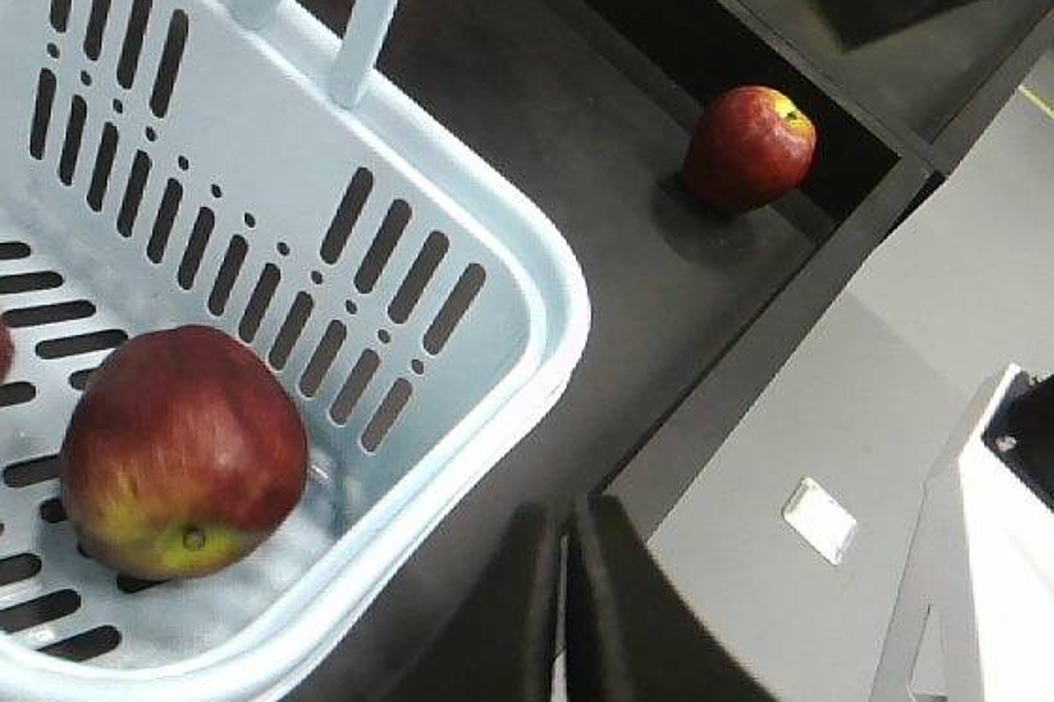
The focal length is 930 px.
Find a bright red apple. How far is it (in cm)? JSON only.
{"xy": [183, 452], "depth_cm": 27.2}
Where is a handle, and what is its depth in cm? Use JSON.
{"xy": [251, 10], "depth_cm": 29.4}
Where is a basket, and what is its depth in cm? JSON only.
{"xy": [207, 160], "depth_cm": 32.7}
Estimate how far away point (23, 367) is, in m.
0.342
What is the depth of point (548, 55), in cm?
65.5
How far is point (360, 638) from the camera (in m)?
0.345
